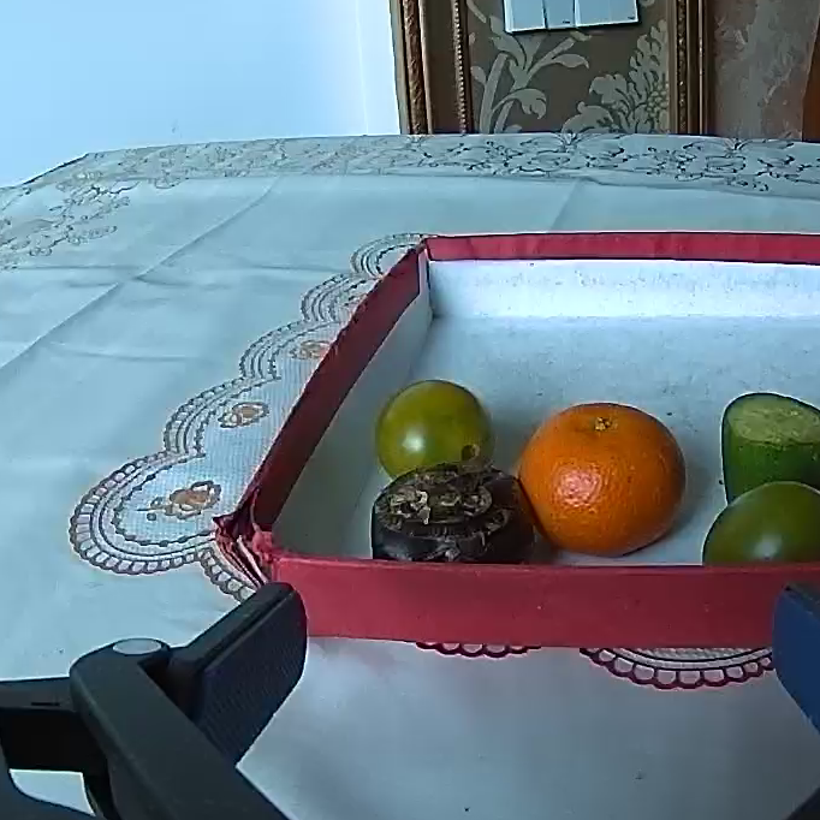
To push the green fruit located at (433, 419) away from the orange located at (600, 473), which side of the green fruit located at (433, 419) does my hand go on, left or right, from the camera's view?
Right.
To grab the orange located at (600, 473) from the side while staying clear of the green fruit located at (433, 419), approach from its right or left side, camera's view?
Right.
